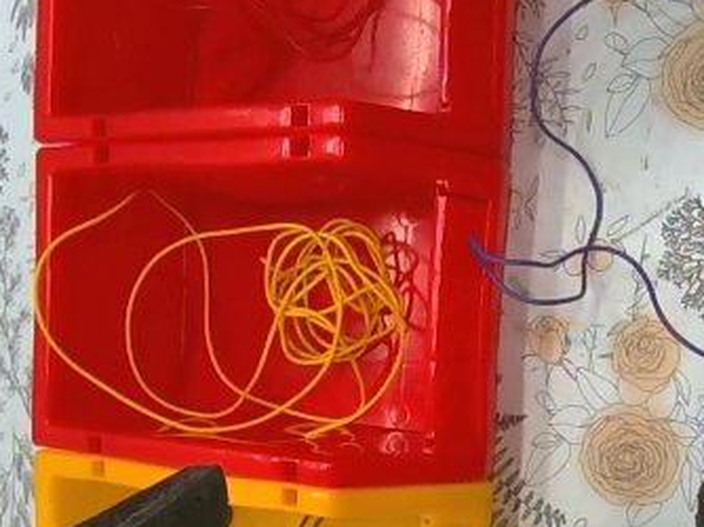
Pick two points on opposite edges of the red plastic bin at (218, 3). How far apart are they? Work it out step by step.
Actual span ≈ 18.3 cm
Edge pixels: (40, 6), (512, 16)
Span in pixels = √((512 − 40)² + (16 − 6)²) = 472 px
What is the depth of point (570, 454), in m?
0.33
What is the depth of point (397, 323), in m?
0.35
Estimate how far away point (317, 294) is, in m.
0.35
